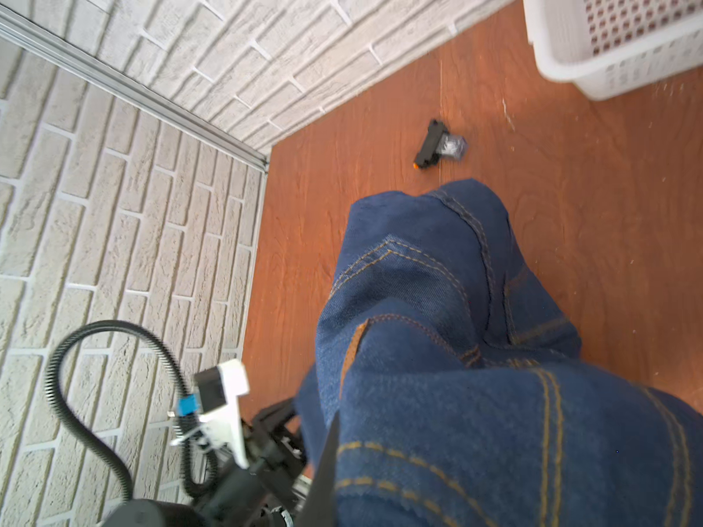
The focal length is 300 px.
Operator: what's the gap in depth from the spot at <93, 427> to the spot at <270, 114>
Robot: 6.1 in
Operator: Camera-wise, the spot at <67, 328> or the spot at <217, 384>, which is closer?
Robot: the spot at <217, 384>
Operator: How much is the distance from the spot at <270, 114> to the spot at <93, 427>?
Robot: 28.4 in
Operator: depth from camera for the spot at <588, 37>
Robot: 13.9 in
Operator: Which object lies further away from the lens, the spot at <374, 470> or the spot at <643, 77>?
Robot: the spot at <643, 77>
